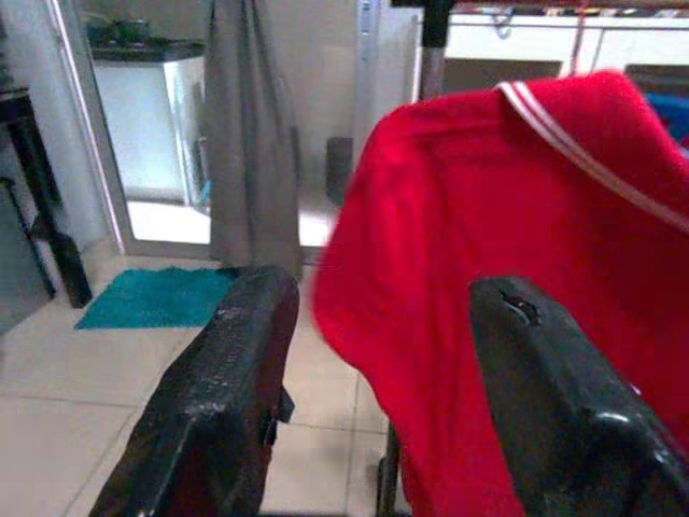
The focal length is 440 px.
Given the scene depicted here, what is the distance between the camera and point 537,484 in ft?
0.223

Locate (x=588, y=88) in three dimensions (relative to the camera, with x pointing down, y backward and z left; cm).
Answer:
(-8.3, -21.3, -11.6)

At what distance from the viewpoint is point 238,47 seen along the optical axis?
1.166 meters

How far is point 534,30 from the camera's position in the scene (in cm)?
86.6

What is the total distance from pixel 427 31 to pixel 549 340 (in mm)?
394

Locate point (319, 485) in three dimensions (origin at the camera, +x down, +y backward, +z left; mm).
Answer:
(472, -921, 64)

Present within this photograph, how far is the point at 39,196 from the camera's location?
4.061 feet

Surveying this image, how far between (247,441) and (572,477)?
47mm

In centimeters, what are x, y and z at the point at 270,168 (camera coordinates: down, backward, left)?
(-26.3, -126.8, 22.7)

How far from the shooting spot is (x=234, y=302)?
0.261ft

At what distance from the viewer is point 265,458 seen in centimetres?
7.4

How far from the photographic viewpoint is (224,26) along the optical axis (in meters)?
1.152

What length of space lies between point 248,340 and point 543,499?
51 mm

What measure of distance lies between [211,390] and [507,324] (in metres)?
0.051

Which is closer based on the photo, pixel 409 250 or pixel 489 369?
pixel 489 369

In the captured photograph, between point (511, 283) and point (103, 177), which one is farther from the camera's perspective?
point (103, 177)

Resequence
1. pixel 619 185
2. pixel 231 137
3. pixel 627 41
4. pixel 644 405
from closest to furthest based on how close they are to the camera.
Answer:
pixel 644 405
pixel 619 185
pixel 627 41
pixel 231 137

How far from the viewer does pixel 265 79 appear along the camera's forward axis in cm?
118.2

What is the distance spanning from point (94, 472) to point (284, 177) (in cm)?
85.7

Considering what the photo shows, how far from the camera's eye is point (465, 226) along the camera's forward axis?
288 millimetres

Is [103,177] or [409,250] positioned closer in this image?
[409,250]

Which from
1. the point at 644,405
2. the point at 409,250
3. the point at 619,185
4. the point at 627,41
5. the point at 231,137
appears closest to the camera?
the point at 644,405
